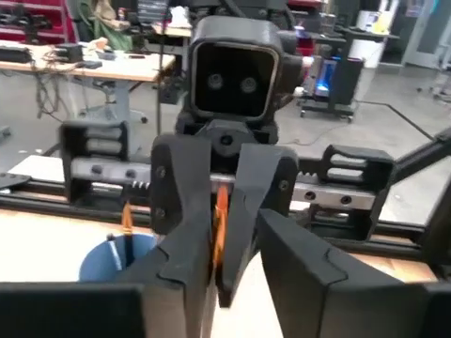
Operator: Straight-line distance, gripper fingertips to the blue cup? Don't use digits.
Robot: Twenty-one centimetres
